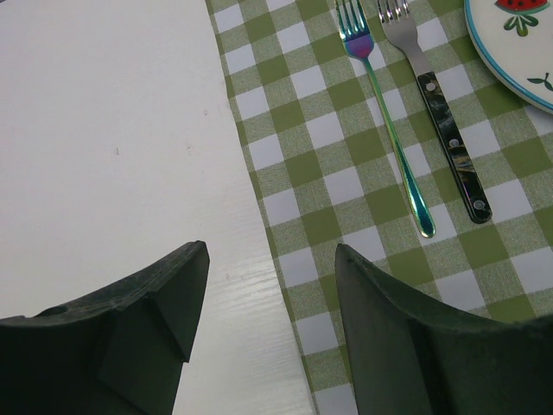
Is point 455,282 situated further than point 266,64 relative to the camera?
No

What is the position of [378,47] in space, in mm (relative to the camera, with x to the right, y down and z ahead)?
(80, -132, 273)

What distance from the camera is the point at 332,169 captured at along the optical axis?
0.260 m

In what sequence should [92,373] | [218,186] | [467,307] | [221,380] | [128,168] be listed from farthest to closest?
1. [128,168]
2. [218,186]
3. [221,380]
4. [467,307]
5. [92,373]

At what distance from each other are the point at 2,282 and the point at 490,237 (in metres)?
0.408

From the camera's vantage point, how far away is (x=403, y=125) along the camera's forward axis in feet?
0.836

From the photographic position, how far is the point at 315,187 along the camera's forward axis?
26.0 cm

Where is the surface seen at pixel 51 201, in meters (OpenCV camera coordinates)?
(-0.215, -0.008, 0.315)

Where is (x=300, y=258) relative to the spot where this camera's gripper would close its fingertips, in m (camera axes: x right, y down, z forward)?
(0.019, 0.020, 0.102)

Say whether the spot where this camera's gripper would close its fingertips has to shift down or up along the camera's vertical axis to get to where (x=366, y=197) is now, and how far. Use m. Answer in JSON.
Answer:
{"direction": "up", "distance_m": 0.026}

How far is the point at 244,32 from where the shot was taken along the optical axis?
0.307 m

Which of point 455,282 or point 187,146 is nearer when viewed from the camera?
point 455,282

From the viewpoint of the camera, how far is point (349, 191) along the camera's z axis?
25.3 centimetres

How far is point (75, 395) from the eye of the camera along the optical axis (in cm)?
6.1

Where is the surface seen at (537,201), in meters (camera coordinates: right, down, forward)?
(0.172, -0.006, 0.223)

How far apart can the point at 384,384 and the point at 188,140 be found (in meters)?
0.263

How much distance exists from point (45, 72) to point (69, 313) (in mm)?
389

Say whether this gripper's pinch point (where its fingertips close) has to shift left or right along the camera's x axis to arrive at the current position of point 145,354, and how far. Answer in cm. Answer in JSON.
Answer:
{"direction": "left", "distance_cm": 2.9}

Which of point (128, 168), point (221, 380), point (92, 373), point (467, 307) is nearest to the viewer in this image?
point (92, 373)

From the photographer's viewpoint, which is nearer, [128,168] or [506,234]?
[506,234]

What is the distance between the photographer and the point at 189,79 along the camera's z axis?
0.309 metres

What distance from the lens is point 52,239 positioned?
305 mm

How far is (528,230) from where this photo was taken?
0.221m

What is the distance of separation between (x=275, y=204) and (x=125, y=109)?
6.99 inches

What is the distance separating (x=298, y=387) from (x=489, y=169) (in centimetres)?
20.2

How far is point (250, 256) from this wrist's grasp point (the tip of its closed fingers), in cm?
11.4

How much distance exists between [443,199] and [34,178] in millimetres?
366
